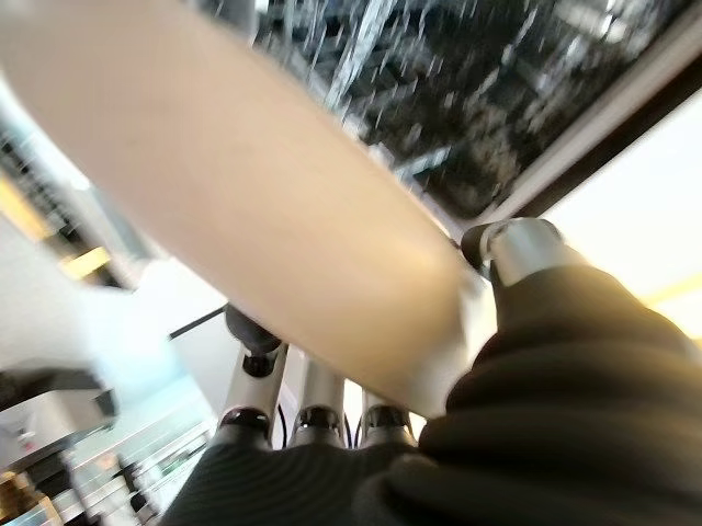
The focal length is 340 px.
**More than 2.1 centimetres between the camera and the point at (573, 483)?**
yes

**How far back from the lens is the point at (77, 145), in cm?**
The z-distance from the camera to the point at (77, 145) is 6.1 centimetres.

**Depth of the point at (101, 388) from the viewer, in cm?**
The estimated depth of the point at (101, 388) from the camera is 150.0 centimetres.

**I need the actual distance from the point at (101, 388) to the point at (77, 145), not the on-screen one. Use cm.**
The direct distance between the point at (101, 388) and the point at (77, 145) works out to 186.3 centimetres.

